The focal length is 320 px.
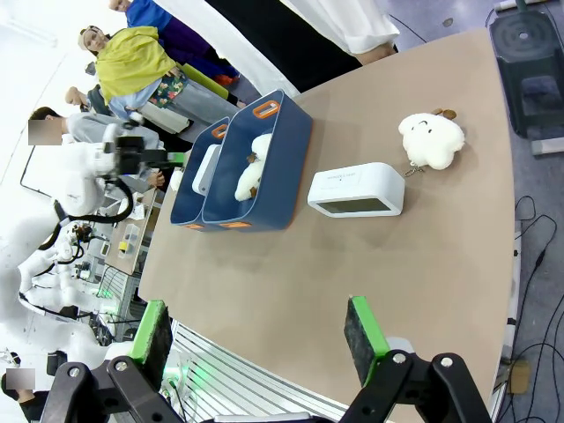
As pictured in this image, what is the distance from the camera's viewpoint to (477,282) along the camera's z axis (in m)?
0.314

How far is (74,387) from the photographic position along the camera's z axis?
7.1 centimetres

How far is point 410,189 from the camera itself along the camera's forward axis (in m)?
0.425

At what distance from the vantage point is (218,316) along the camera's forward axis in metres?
0.677

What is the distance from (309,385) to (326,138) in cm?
44.1

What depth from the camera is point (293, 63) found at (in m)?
0.760

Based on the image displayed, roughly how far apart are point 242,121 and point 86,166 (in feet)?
1.245

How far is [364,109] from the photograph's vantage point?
0.548m

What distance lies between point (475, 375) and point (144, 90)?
2371 mm

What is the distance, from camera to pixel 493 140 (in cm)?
34.5

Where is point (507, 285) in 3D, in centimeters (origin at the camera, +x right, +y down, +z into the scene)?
(24.7, 7.5, 28.5)

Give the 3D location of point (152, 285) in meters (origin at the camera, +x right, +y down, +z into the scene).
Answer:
(-0.467, 0.241, 1.060)

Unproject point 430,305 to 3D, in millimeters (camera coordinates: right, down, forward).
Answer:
(179, 106, 349)

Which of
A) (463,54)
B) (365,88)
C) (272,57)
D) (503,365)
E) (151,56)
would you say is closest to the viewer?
(463,54)

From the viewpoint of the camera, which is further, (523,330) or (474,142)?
(523,330)

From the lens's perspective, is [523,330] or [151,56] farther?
[151,56]

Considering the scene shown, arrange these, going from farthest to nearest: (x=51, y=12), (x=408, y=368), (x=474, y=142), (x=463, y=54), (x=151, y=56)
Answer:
(x=51, y=12) → (x=151, y=56) → (x=463, y=54) → (x=474, y=142) → (x=408, y=368)

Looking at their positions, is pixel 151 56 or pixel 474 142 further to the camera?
pixel 151 56

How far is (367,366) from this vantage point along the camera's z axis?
0.339 feet

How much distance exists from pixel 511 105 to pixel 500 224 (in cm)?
99.5

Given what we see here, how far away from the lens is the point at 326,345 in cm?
44.3

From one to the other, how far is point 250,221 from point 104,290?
258.9 centimetres

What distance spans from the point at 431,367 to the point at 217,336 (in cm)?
63.8
